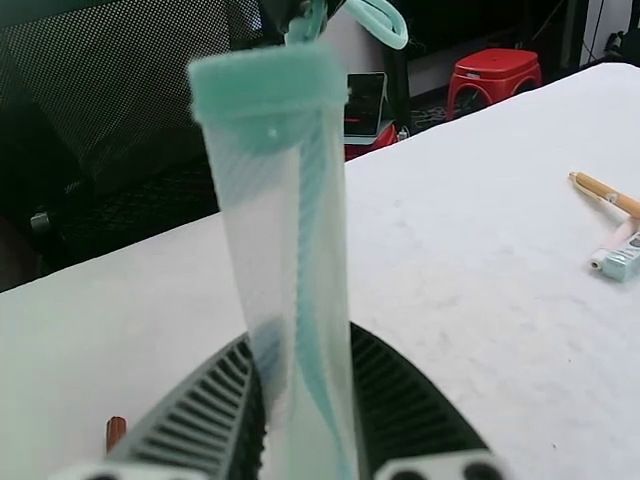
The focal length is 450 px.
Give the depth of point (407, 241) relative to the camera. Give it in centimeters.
36.1 cm.

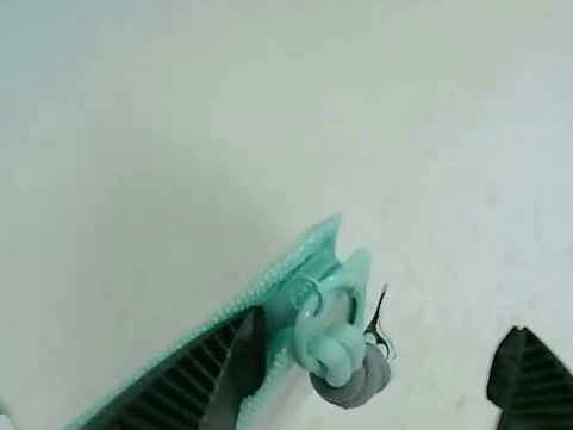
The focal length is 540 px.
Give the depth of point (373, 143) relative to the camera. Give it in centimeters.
31.6 cm.

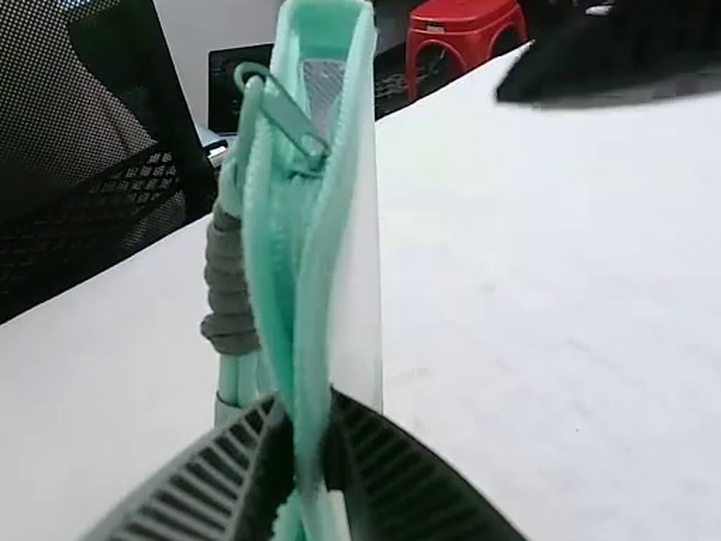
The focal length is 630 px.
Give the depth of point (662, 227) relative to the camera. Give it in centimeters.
39.4 cm.

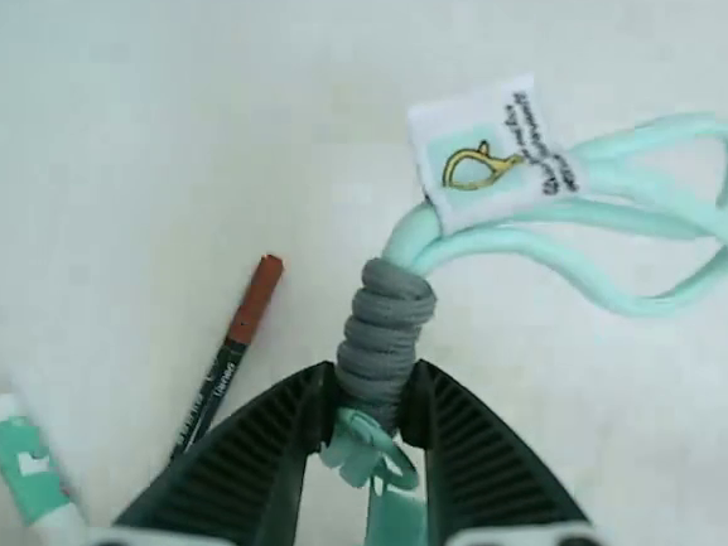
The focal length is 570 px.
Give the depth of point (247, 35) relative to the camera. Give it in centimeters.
27.1 cm.

